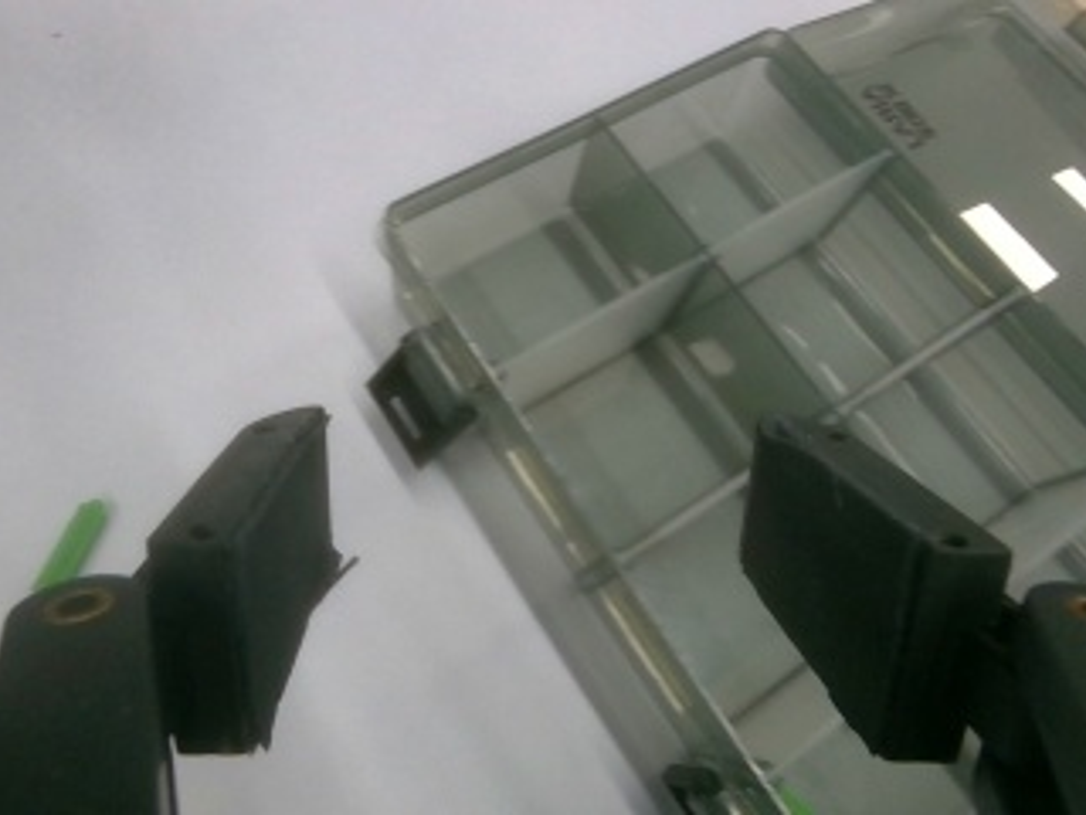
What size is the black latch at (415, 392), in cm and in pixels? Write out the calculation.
True size ≈ 2.6 cm
Endpoints: (392, 355), (446, 442)
Size in the image = sqrt((446 - 392)^2 + (442 - 355)^2) = 102 px
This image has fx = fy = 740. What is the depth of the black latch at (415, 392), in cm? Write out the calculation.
Distance = focal length * true size / size in the image = 740 * 2.6 / 102 = 18.9 cm
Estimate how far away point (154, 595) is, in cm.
6.9
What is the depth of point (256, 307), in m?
0.210
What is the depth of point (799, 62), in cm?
20.5
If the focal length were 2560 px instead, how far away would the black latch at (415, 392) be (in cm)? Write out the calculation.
Distance = focal length * true size / size in the image = 2560 * 2.6 / 102 = 65.3 cm
